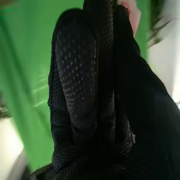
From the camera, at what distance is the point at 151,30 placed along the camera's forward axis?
239.2 centimetres

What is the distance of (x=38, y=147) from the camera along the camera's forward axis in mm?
1314

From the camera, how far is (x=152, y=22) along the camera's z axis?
2352 millimetres

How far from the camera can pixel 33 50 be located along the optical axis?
1.097 metres

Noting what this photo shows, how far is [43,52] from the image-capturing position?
1112 mm

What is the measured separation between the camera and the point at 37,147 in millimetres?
1312

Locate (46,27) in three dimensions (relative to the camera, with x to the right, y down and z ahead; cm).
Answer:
(-52.1, -41.2, 107.1)

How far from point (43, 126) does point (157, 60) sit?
300.9 cm

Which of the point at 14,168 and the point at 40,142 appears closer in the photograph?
the point at 40,142

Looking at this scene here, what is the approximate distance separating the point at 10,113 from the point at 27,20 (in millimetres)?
691

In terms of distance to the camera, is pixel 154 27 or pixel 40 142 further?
pixel 154 27

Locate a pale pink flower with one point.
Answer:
[133, 15]

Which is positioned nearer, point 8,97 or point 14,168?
point 8,97

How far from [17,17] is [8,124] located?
2514 mm

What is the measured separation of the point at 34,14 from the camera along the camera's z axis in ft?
3.387

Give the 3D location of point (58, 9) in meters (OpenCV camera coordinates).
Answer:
(-0.382, -0.523, 1.056)

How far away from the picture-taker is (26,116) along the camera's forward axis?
1192 millimetres

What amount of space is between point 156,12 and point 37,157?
317.3cm
